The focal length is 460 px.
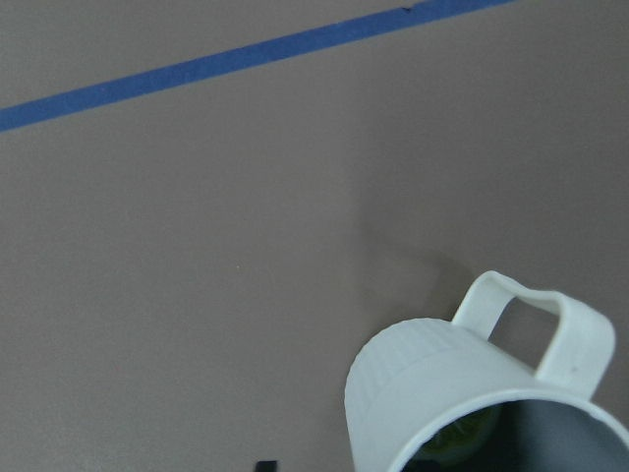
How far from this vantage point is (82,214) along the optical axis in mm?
210

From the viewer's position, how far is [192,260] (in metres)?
0.214

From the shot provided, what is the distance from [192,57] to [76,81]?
0.175 feet

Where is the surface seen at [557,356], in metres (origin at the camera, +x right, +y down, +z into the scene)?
(0.092, 0.045, 0.173)

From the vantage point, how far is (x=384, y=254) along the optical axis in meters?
0.217

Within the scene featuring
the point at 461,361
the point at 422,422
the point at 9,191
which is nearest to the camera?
the point at 422,422

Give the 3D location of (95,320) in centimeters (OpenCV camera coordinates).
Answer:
(-10.2, 3.8, 21.4)

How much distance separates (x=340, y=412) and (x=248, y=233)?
97 millimetres

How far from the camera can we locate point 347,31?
0.689ft

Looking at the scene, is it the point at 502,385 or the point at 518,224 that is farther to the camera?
the point at 518,224

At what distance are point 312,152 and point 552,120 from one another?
116mm

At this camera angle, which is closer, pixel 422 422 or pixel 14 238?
pixel 422 422

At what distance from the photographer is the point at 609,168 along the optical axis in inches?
8.64

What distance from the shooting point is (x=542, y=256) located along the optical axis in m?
0.220

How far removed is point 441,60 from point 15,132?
19.9cm

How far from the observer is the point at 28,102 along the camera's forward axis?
0.677ft

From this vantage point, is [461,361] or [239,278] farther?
[239,278]

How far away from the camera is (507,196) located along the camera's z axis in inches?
8.58

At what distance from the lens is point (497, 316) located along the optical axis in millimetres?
214

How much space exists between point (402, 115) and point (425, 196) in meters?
0.039

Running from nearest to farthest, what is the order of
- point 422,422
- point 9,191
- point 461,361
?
point 422,422 < point 461,361 < point 9,191

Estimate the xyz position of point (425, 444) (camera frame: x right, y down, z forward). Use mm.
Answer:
(49, 92, 204)

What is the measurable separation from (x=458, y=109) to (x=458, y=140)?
0.56 inches
